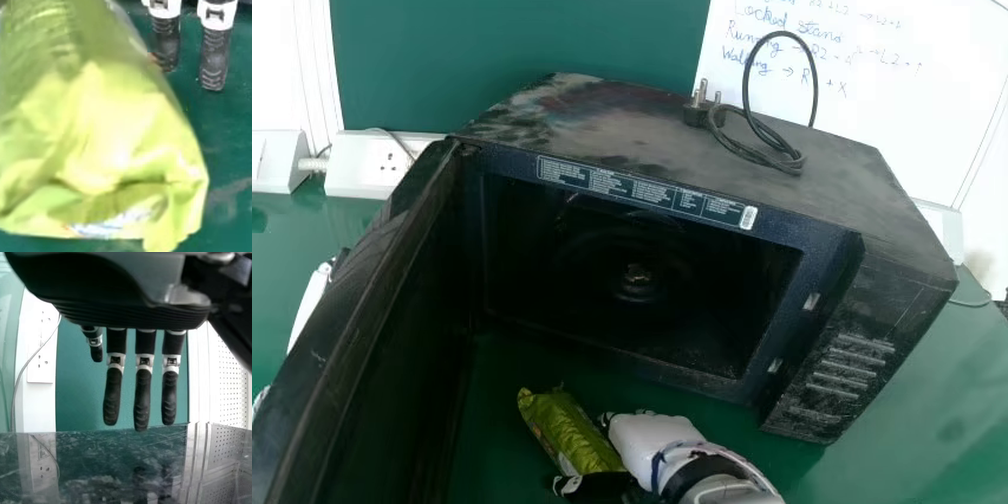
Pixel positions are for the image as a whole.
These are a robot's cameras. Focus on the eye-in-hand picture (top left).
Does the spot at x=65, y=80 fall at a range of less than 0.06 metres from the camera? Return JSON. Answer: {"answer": false}
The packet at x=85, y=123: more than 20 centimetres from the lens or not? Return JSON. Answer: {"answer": false}
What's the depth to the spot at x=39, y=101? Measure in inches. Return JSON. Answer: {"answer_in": 4.4}
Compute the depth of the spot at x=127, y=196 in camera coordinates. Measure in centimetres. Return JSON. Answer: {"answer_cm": 11.0}
